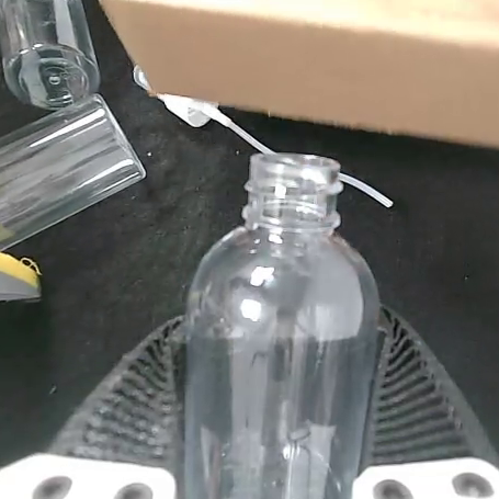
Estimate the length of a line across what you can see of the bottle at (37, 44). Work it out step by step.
True size ≈ 4.2 cm
Opposite edges: (1, 50), (90, 37)
Size in the image = √((90 − 1)² + (50 − 37)²) = 90 px
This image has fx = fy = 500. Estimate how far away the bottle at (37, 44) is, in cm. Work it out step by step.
Distance from the camera = focal length × true size / size in the image = 500 × 4.2 / 90 = 23.3 cm
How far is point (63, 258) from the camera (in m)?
0.223
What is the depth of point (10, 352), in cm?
21.0
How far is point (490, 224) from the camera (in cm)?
22.8
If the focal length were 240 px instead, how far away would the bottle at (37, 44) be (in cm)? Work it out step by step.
Distance from the camera = focal length × true size / size in the image = 240 × 4.2 / 90 = 11.2 cm
